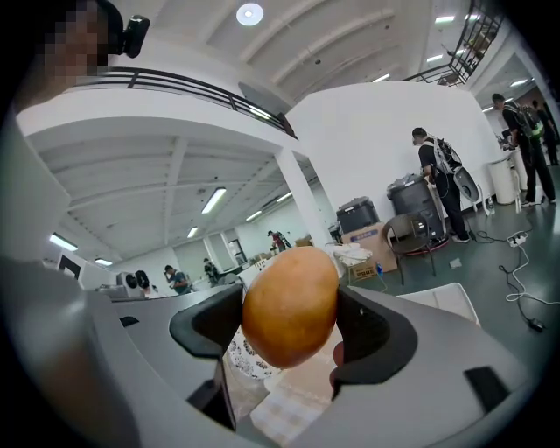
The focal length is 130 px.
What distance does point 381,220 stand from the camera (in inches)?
79.12

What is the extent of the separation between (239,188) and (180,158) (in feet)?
6.52

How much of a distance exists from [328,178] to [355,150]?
2.409ft

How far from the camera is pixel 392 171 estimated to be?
175.0cm

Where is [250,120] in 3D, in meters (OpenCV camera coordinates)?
(-0.450, -1.367, 1.478)

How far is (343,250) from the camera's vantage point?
4.233 ft

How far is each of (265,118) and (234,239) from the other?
188.68 inches

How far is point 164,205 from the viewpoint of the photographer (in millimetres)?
2110

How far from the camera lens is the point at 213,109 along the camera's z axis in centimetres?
105.0

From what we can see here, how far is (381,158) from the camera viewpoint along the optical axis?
5.932ft

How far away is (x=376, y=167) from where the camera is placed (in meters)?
1.89

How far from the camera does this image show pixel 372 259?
1486 mm

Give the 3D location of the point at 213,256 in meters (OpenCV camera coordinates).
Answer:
(-2.870, 1.403, 4.918)

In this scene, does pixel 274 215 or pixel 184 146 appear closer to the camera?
pixel 184 146

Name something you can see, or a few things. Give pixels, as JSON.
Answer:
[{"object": "round golden-brown bun", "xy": [290, 307]}]

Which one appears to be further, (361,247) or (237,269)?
(237,269)

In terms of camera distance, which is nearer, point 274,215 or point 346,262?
point 346,262

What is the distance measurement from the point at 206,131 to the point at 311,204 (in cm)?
157.7
